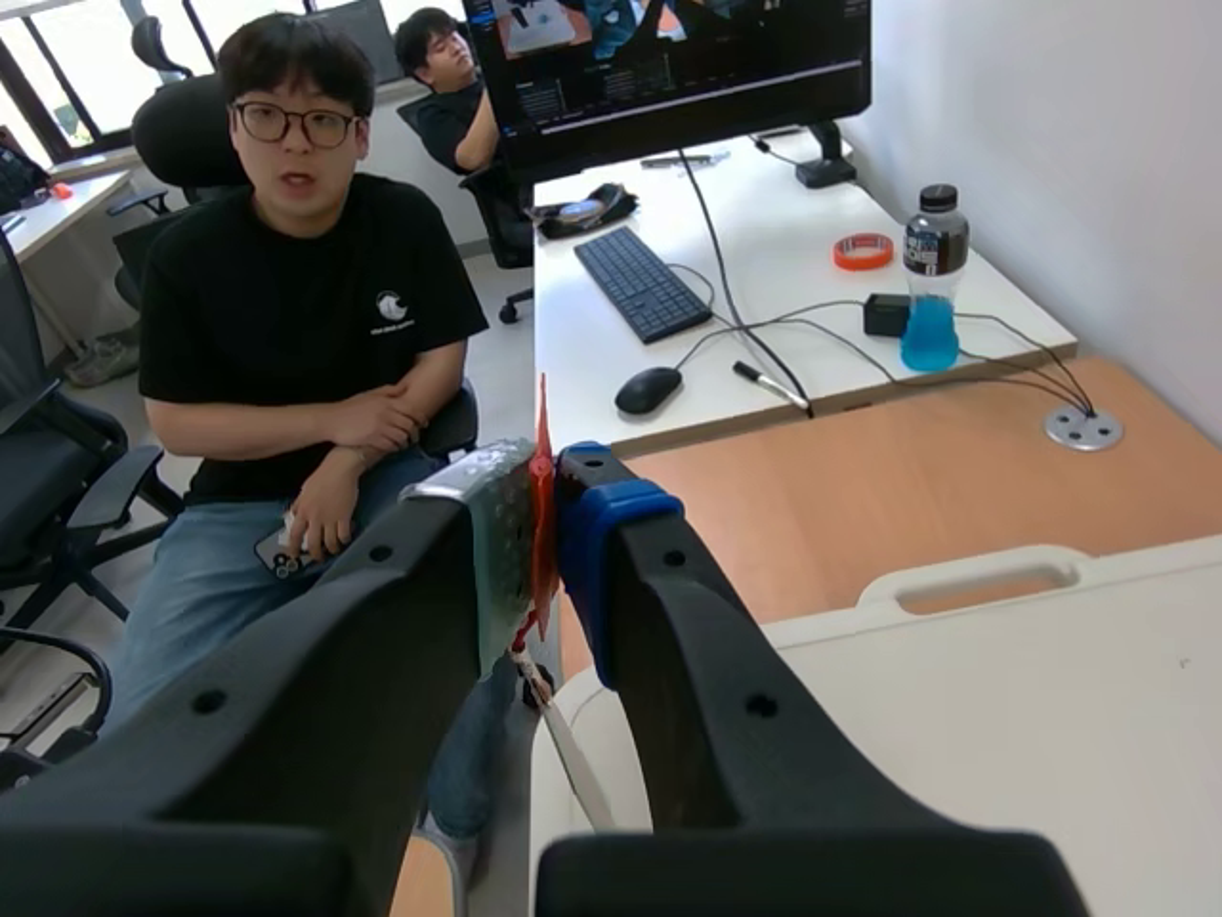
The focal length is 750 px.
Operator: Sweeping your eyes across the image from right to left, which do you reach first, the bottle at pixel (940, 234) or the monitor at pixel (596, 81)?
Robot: the bottle
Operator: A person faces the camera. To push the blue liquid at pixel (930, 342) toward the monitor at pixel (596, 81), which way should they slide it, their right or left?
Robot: right
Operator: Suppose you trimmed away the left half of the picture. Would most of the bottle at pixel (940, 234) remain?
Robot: yes
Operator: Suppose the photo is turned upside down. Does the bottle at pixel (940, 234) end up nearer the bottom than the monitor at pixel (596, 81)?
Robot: no
